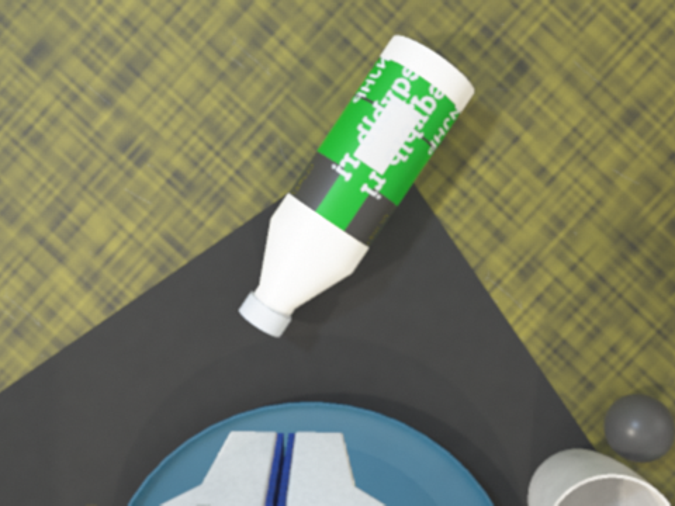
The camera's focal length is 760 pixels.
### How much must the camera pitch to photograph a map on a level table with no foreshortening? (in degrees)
3 degrees

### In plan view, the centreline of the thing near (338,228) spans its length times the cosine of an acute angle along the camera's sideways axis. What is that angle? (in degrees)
56 degrees

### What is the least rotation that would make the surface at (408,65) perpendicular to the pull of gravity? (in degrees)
22 degrees

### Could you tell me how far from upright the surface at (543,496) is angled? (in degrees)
3 degrees

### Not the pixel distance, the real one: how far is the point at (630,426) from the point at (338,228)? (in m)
0.22 m

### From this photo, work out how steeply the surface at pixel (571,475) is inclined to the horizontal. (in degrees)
88 degrees

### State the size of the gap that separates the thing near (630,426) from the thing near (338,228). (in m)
0.18 m

